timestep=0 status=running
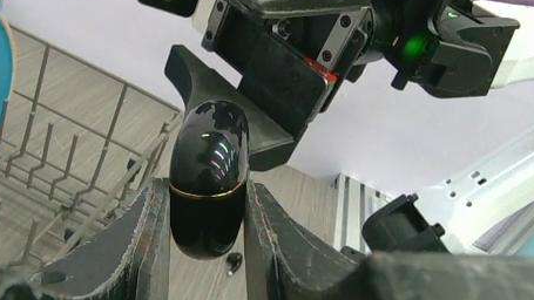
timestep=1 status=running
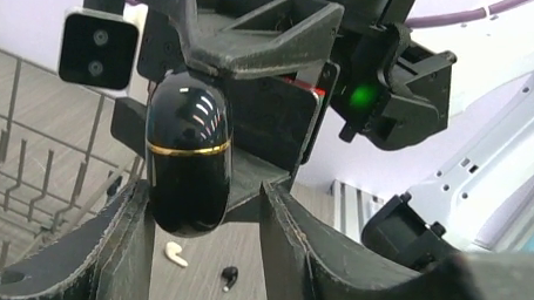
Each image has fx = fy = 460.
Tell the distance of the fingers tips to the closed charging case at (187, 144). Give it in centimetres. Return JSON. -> {"estimate_cm": 3.8}
